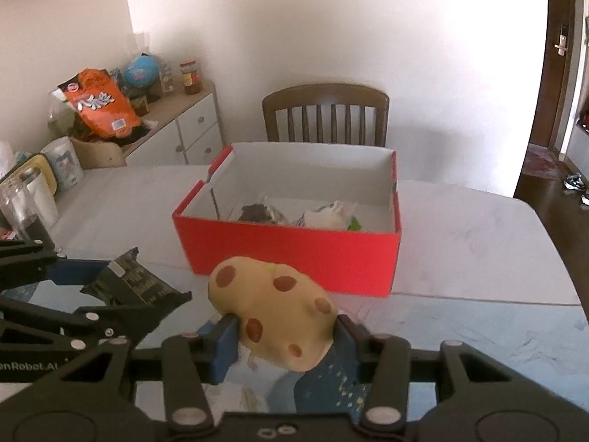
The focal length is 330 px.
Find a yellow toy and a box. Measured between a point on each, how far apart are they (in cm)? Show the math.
Yellow toy: at (286, 314), depth ~ 13.1 cm
Box: at (296, 177), depth ~ 55.3 cm
Offset in the image plane ~ 14.3 cm
Depth offset = 55.3 - 13.1 = 42.2 cm
Total distance = sqrt(offset in the image plane**2 + depth offset**2) = sqrt(14.3**2 + 42.2**2) = 44.6 cm
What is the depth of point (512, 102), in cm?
92.7
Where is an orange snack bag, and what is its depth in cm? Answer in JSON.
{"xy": [92, 91], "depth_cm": 66.4}
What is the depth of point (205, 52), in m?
1.109
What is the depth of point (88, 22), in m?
0.829
